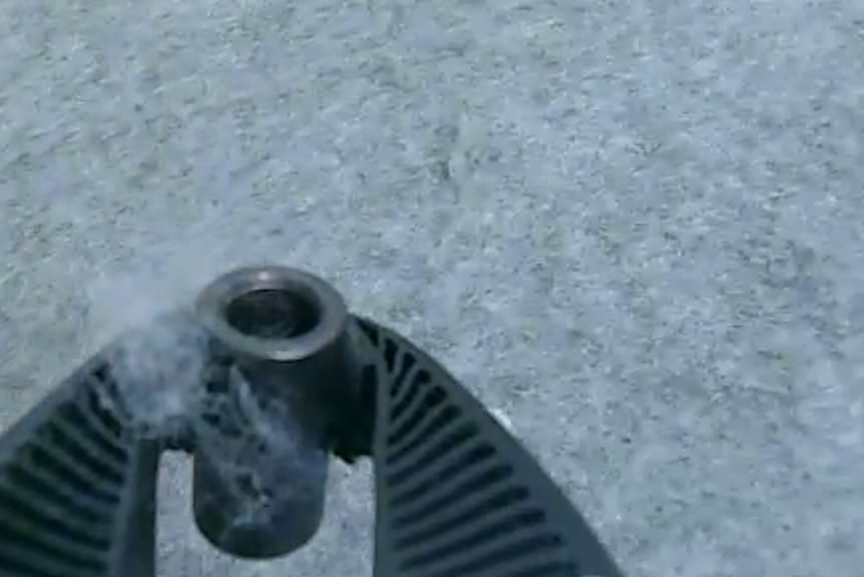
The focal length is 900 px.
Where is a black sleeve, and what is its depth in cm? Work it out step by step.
Location: (262, 430)
Endpoints: (190, 303), (325, 488)
Apparent size = √((325 − 190)² + (488 − 303)²) = 229 px
Physical size ≈ 2.9 cm
Depth = focal length × physical size ÷ apparent size = 900 × 2.9 ÷ 229 = 11.4 cm
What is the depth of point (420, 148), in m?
0.28
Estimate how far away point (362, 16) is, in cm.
32.8
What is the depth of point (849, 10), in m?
0.27
